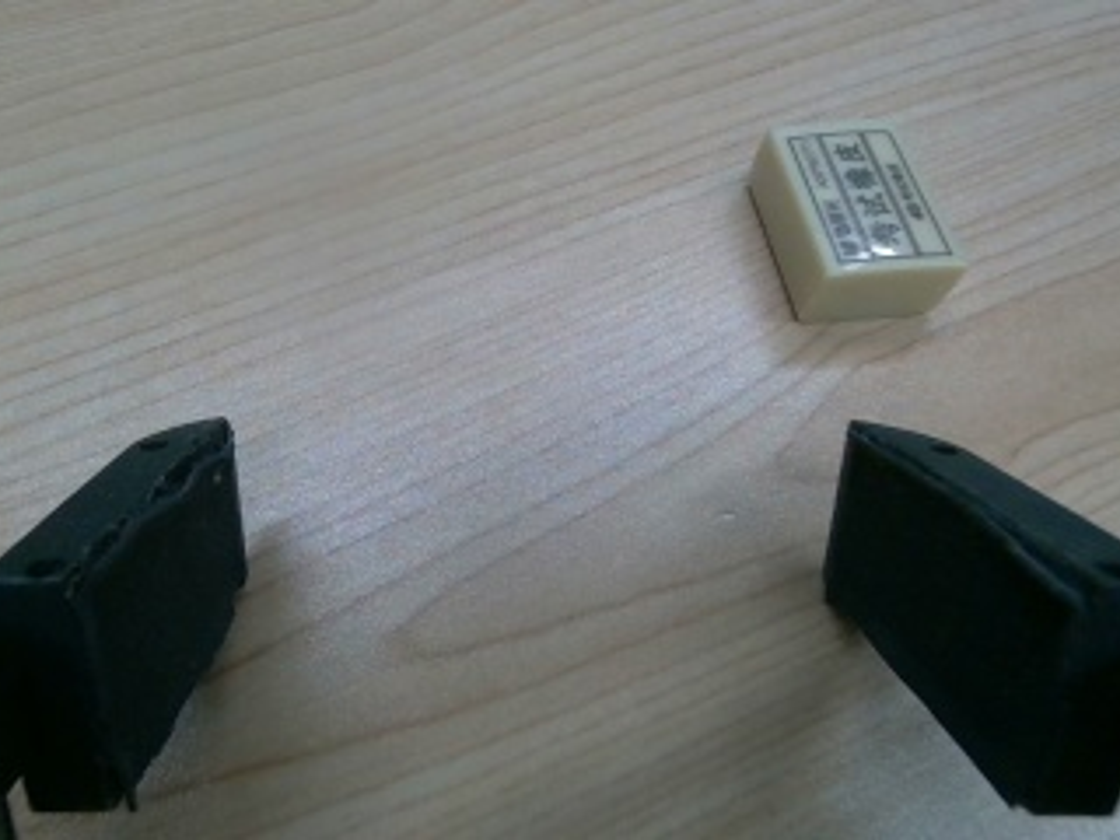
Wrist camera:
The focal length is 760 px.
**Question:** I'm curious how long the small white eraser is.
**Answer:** 3.3 cm.

